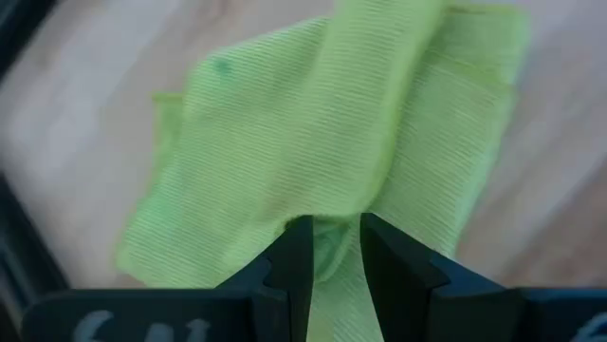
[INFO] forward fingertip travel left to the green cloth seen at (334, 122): 4.3cm
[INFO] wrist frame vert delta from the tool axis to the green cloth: up: 3.0cm
